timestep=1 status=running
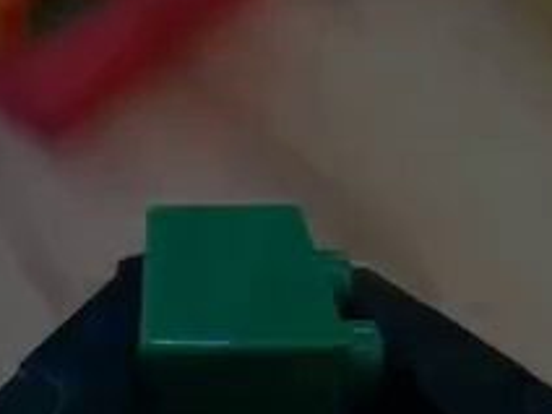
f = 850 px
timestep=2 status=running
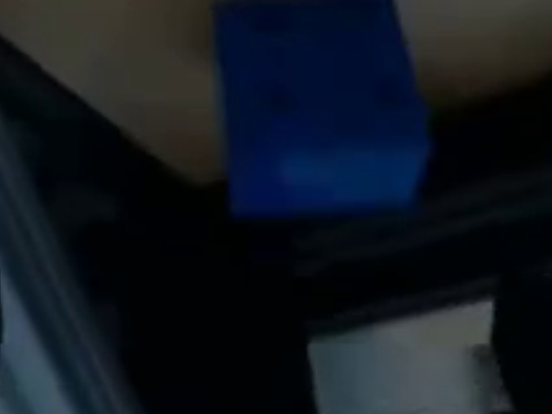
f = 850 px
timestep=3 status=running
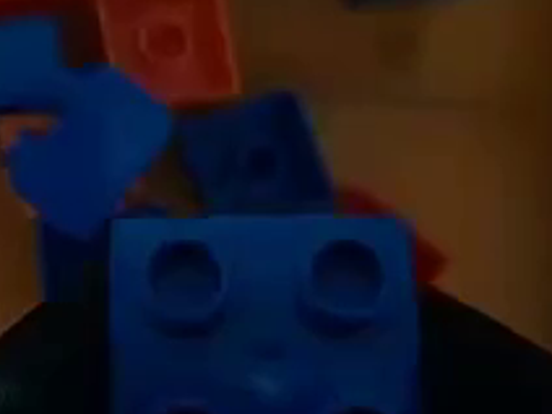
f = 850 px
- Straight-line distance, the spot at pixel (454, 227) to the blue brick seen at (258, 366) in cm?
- 18.2 cm.
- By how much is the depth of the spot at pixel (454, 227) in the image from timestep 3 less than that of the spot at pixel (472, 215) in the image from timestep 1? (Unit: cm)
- 10.2 cm.
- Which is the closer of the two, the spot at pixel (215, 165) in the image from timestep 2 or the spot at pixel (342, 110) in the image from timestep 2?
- The spot at pixel (342, 110) in the image from timestep 2.
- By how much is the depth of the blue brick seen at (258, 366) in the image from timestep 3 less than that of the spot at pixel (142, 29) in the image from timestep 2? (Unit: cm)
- 5.9 cm.
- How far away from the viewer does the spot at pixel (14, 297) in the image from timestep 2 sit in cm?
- 13.6 cm.
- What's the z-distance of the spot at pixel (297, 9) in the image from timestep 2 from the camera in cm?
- 14.1 cm.
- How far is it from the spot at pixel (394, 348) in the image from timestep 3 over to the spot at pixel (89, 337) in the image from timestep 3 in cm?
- 3.0 cm.
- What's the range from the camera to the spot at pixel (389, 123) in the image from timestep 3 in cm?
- 25.1 cm.
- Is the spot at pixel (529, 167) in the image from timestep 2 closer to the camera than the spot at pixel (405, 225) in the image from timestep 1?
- Yes.
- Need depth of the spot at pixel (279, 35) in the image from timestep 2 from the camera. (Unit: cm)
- 13.9 cm.
